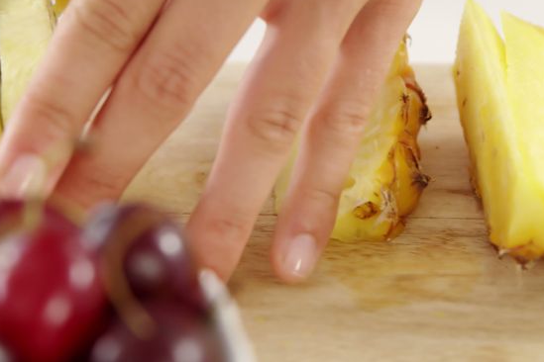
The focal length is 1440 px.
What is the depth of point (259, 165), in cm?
39.0
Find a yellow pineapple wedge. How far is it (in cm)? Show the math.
Pixel: (501, 149)
Opposite edges: (467, 2), (533, 258)
Size in pixels = sqrt((533 - 467)^2 + (258 - 2)^2) = 264 px
Actual size: about 7.9 cm
Distance from the camera = focal length * actual size / size in pixels = 1440 * 7.9 / 264 = 43.1 cm
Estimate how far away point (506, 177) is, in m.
0.417
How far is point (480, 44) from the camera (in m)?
0.455
